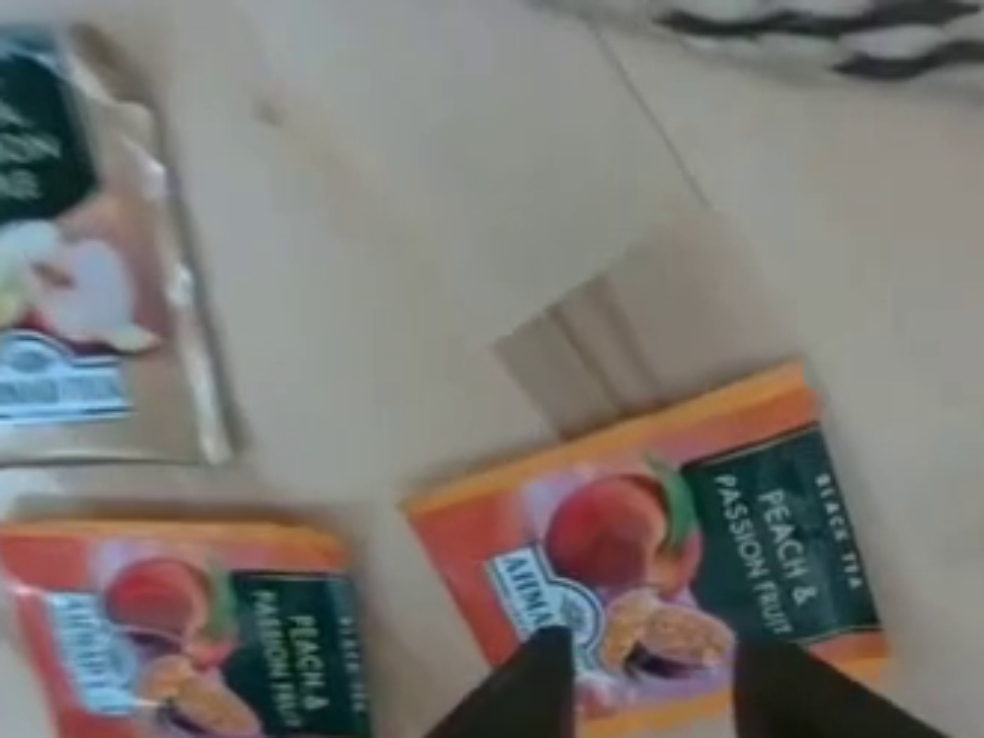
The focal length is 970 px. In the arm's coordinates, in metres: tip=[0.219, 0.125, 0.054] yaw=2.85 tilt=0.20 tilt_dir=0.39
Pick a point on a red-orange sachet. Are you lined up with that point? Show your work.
Red-orange sachet: at (647, 561)
Spot straight below the gripper: (687, 425)
Offset right in the image ~ -0.006 m
Offset up in the image ~ -0.028 m
Image right, in the arm's axes = (cos(yaw), sin(yaw)) = (cos(2.85), sin(2.85)) = (-0.958, 0.287)
Image up, in the arm's axes = (-sin(yaw), cos(yaw)) = (-0.287, -0.958)
Move = offset right * image right + offset up * image up = -0.006 * (-0.958, 0.287) + (-0.028) * (-0.287, -0.958) = (0.014, 0.025) m
New position = tip + move = (0.219, 0.125) + (0.014, 0.025) = (0.233, 0.150) m
Distance to move = sqrt(0.014**2 + 0.025**2) = 0.029 m
Lined up (within 0.02 m)? 0.029 >= 0.02, so no
